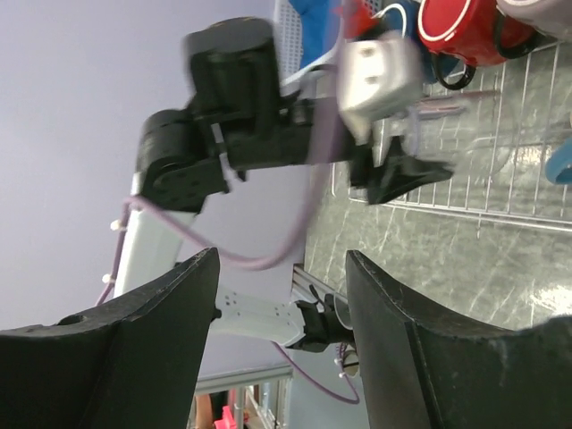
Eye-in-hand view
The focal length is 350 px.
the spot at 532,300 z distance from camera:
38.9 centimetres.
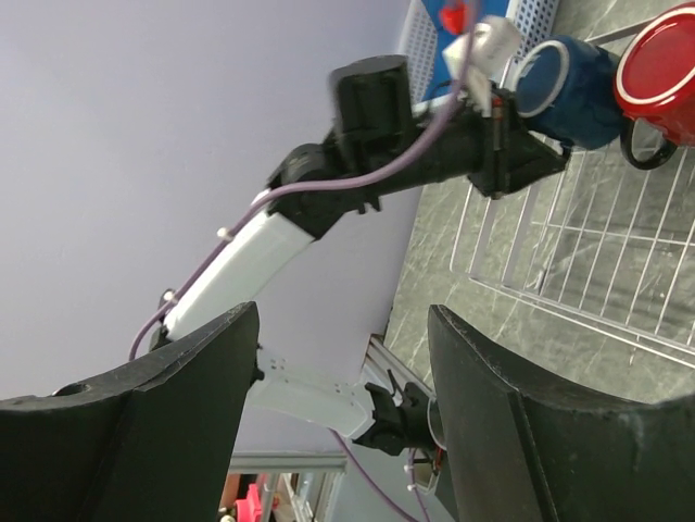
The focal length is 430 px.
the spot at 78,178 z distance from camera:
70.8 centimetres.
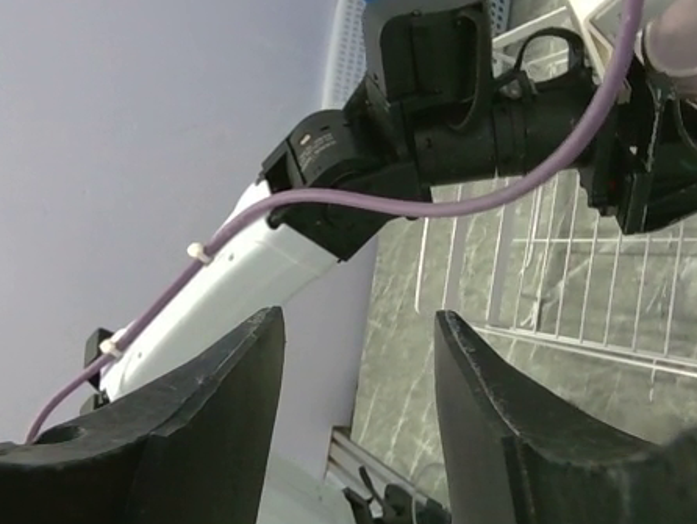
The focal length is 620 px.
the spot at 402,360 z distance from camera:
82.8 centimetres.
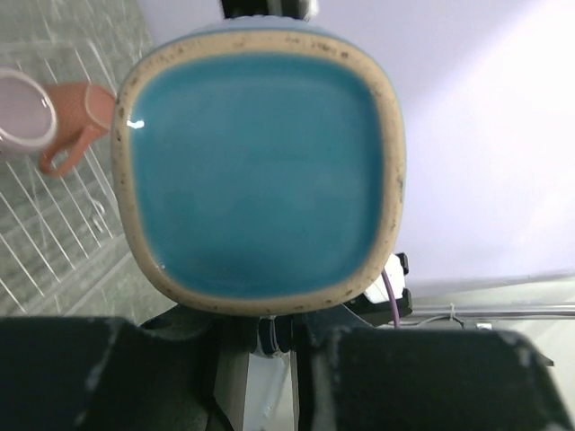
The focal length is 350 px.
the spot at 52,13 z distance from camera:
52.5 centimetres.
